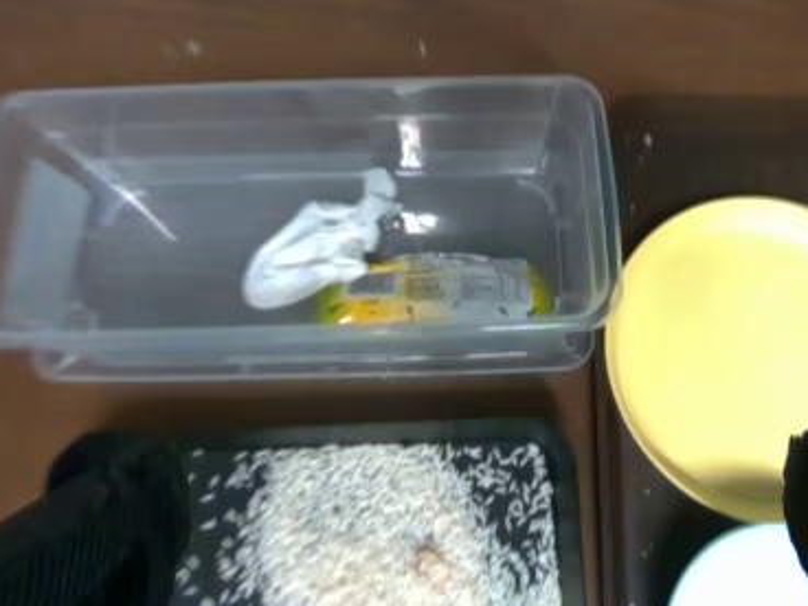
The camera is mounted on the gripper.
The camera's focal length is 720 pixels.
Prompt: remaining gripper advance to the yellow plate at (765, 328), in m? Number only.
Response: 0.279

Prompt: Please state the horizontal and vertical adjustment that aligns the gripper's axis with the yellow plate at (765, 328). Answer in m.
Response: 0.169 right / 0.171 down

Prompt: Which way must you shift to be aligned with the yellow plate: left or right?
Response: right

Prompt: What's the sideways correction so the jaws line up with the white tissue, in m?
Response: 0.095 left

